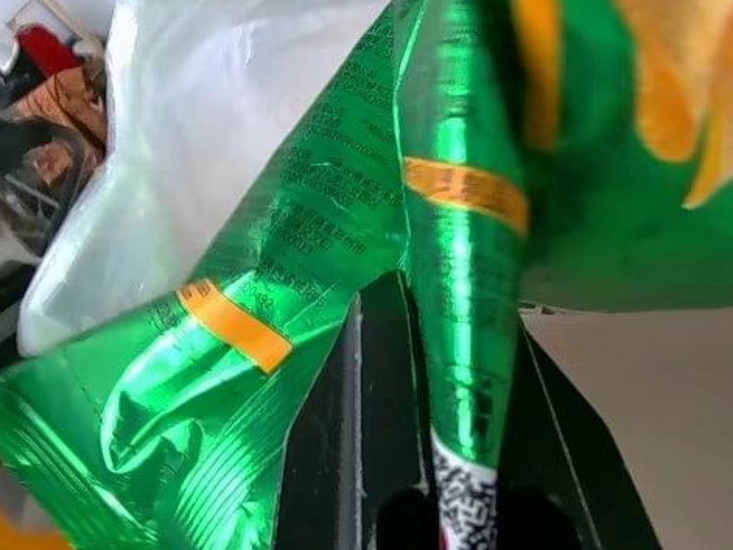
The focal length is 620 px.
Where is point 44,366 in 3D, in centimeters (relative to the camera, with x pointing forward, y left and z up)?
(12.0, 6.3, -1.8)

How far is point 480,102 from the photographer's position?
0.205ft

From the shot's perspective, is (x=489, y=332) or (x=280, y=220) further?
(x=280, y=220)

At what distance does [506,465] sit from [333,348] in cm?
2.3

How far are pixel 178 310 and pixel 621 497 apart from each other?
0.080 metres

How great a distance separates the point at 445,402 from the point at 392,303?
1.9 cm

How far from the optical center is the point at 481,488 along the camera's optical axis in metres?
0.061

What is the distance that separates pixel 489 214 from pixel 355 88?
0.054 m

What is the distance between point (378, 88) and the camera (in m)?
0.103

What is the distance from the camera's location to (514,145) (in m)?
0.064

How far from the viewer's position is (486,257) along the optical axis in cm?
6.2

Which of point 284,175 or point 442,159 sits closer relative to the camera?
point 442,159

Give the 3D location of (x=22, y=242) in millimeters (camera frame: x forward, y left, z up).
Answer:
(200, 114, 11)

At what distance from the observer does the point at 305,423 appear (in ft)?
0.222

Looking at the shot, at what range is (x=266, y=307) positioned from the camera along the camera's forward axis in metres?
0.109

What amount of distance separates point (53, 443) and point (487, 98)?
0.101m

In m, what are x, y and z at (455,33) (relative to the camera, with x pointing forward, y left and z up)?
(0.064, -0.010, 0.026)

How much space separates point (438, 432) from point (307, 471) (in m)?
0.014

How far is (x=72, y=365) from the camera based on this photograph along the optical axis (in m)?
0.117

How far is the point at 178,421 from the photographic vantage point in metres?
0.107
